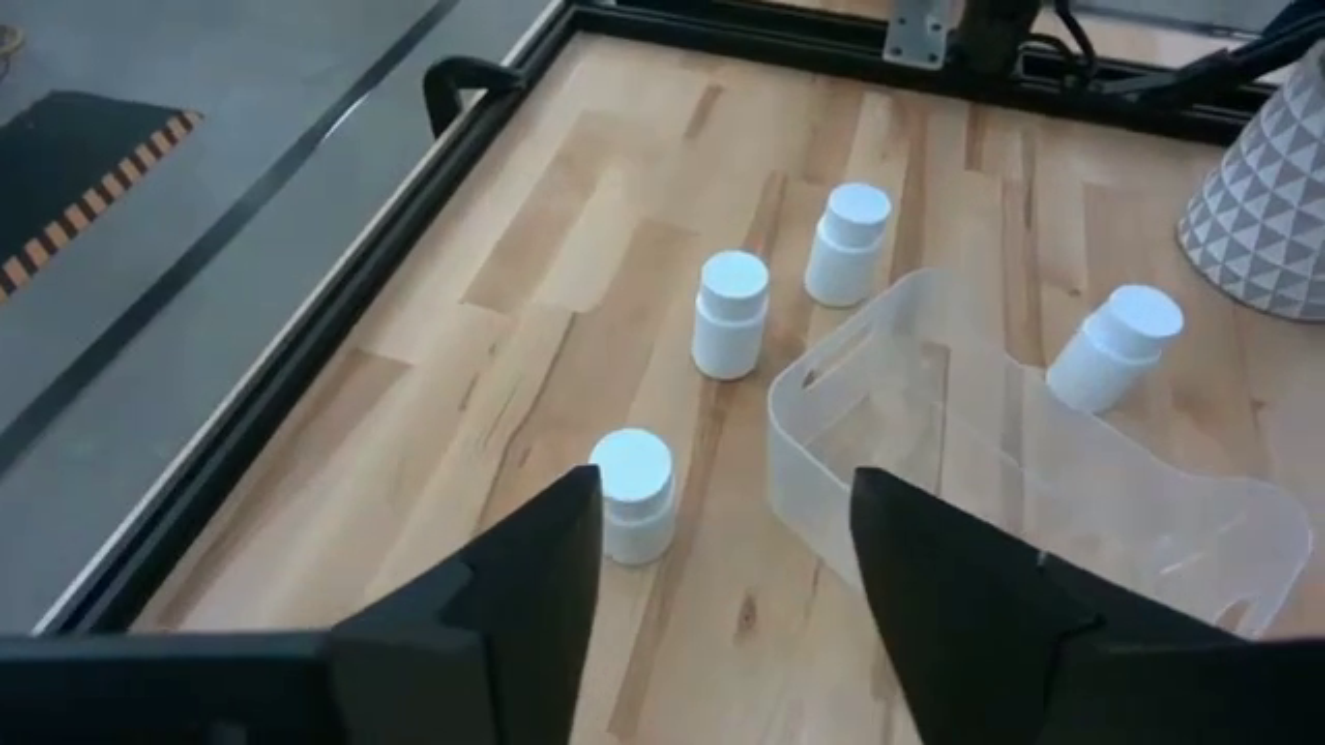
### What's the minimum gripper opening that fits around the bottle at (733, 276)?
~38 mm

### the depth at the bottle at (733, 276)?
~365 mm

